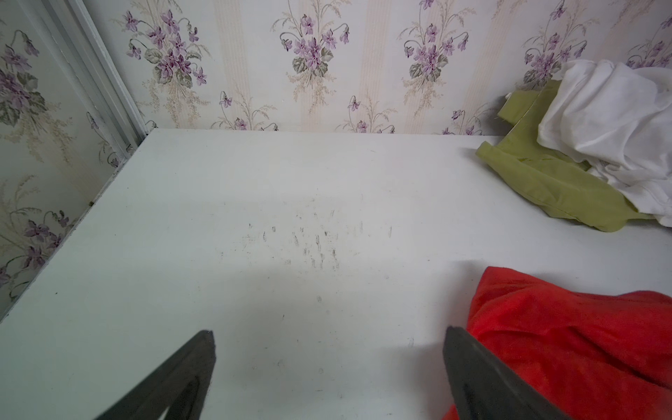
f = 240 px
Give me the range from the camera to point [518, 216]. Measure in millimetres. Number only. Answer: 332
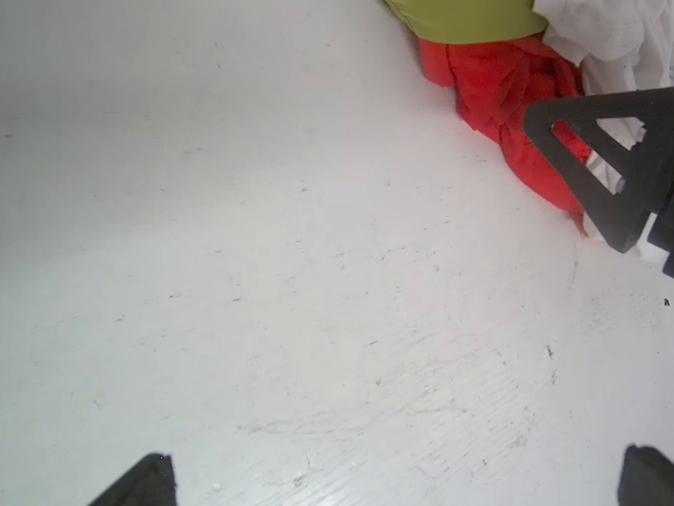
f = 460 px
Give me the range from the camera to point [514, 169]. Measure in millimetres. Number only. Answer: 301
